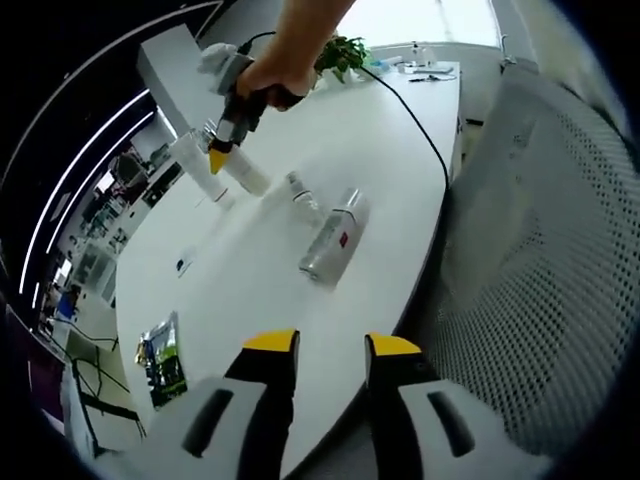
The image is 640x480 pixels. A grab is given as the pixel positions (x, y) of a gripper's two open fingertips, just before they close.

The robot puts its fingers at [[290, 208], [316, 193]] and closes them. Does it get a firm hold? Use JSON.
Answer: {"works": true}

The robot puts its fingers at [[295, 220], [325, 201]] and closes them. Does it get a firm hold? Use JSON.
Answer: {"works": true}

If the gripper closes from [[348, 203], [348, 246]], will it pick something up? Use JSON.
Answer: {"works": false, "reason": "too_narrow"}

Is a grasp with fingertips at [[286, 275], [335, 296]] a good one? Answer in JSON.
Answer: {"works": false, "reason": "slips"}

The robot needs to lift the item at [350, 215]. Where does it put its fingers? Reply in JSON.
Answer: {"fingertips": [[308, 244], [374, 229]]}

